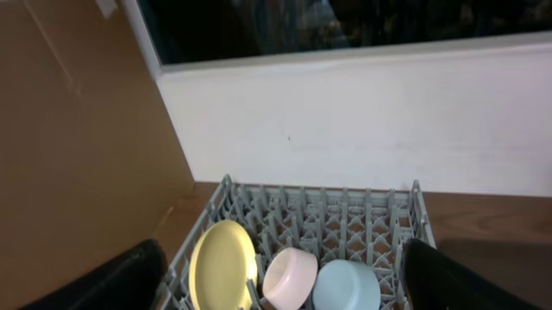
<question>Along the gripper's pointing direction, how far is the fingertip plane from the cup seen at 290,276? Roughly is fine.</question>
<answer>26cm.</answer>
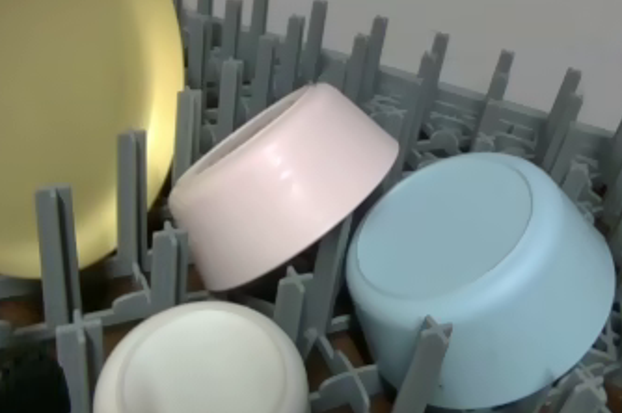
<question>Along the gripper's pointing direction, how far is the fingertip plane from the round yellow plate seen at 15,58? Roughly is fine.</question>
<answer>20cm.</answer>
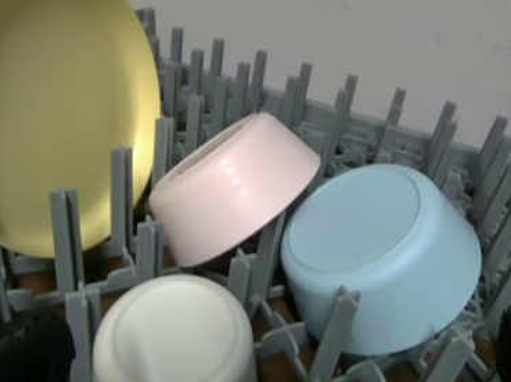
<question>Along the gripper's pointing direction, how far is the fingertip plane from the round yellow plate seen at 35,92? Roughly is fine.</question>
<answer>20cm.</answer>
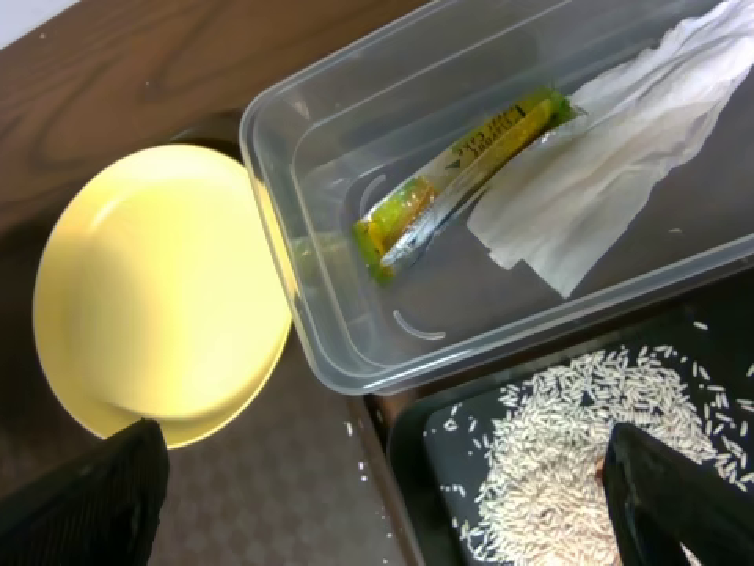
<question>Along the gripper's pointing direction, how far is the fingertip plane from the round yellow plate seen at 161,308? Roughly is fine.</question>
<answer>22cm.</answer>
